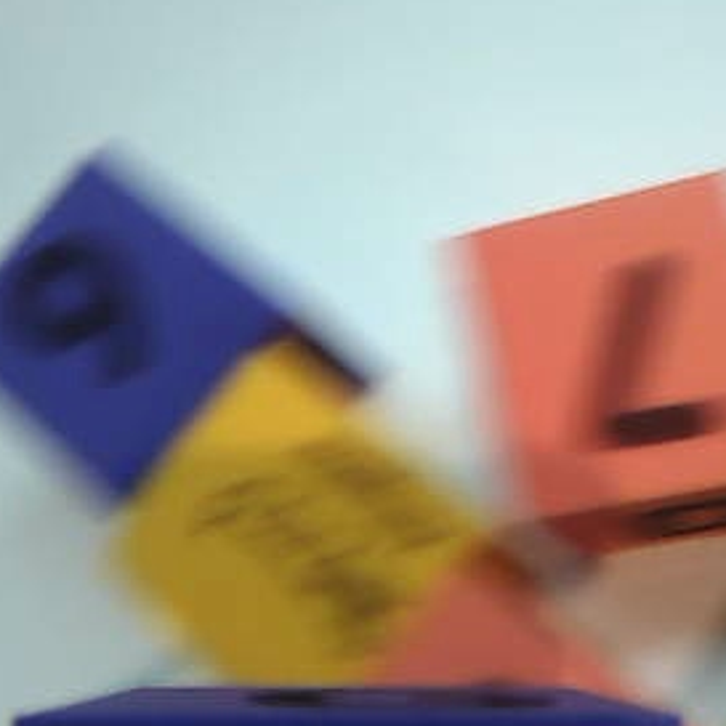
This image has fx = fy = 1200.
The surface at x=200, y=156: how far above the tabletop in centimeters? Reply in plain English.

Its height is 0.0 centimetres.

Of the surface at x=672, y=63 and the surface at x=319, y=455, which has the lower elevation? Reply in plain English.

It's the surface at x=672, y=63.

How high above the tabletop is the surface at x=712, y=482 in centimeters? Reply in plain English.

It's 5.0 centimetres up.

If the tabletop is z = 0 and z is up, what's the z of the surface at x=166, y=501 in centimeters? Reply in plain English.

It's 5.0 centimetres up.

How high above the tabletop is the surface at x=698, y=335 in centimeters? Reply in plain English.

Its height is 5.0 centimetres.

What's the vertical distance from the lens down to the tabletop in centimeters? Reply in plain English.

It's 23.1 centimetres up.

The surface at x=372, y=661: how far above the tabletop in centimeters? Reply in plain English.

Its height is 5.0 centimetres.

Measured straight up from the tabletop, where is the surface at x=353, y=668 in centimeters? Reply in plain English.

Its height is 5.0 centimetres.

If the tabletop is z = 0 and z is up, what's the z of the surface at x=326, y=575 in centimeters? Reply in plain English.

Its height is 5.0 centimetres.

